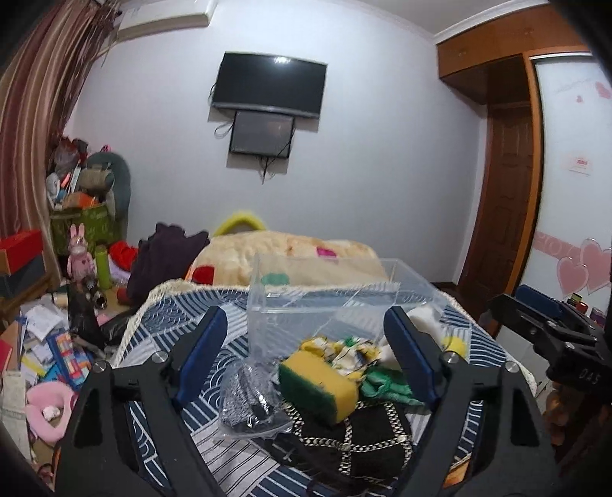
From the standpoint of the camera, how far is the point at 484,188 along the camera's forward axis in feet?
5.92

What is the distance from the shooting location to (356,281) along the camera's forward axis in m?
0.42

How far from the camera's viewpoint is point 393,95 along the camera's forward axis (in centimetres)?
150.1

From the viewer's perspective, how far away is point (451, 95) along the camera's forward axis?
157.6 cm

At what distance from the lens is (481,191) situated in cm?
185.3

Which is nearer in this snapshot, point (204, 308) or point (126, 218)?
point (204, 308)

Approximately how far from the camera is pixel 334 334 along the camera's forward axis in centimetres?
25.1

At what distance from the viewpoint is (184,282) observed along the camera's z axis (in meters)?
0.39

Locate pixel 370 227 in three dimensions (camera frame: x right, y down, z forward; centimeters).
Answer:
(50.8, -15.7, 181.5)

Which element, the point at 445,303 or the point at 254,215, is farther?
the point at 254,215

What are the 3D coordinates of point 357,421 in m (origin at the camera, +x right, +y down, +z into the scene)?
(0.045, 0.152, 0.161)

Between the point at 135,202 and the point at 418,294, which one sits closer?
the point at 418,294

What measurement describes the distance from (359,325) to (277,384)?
0.11m

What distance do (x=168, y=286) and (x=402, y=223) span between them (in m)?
1.85

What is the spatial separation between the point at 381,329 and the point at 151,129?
1804mm

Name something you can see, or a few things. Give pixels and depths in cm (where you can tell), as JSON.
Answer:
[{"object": "black chain-trimmed pouch", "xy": [355, 439]}, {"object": "yellow-green sponge", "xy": [317, 384], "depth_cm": 15.2}, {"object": "clear bag", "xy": [249, 405]}, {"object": "wooden door", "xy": [504, 190], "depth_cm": 155.4}]

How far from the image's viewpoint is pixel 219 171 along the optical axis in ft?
4.81

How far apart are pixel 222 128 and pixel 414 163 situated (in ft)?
4.95
